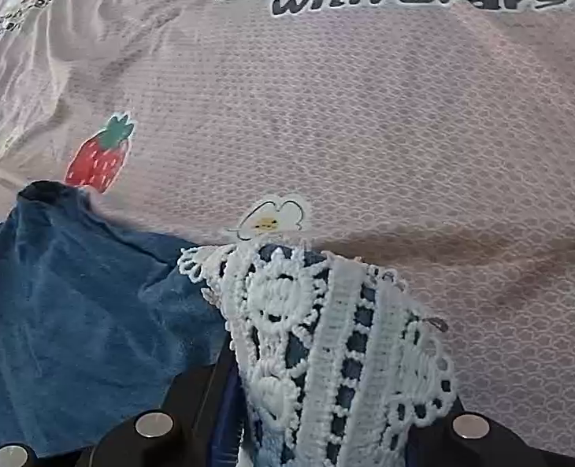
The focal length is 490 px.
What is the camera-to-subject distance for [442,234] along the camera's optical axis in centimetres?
14.7

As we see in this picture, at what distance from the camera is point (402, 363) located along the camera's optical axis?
0.084m

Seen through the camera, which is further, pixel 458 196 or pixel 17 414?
pixel 17 414

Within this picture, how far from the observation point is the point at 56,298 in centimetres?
21.6

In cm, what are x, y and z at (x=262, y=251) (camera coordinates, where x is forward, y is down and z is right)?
(10.5, 0.4, -0.5)

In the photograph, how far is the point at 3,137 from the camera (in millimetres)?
385

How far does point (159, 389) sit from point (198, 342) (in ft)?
0.090

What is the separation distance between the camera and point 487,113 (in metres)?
0.169

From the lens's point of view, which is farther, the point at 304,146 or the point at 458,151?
the point at 304,146

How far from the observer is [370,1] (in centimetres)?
22.8

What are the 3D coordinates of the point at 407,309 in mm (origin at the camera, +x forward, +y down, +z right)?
(90, 15, 23)

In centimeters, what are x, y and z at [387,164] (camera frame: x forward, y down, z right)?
(18.1, -2.7, 3.8)

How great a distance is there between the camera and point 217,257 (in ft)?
0.378

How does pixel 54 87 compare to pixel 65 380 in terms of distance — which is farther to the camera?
pixel 54 87

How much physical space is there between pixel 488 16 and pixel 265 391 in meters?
0.188

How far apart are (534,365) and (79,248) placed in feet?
0.646

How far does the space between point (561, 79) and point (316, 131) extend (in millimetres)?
106

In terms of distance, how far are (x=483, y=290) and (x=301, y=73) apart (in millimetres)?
142

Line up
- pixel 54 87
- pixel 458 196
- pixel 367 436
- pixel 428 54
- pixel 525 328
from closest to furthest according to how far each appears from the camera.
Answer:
1. pixel 367 436
2. pixel 525 328
3. pixel 458 196
4. pixel 428 54
5. pixel 54 87

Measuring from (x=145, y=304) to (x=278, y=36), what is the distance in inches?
6.21

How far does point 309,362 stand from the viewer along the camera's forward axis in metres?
0.084

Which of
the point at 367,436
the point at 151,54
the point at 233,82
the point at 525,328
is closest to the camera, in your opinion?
the point at 367,436

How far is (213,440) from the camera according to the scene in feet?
0.250
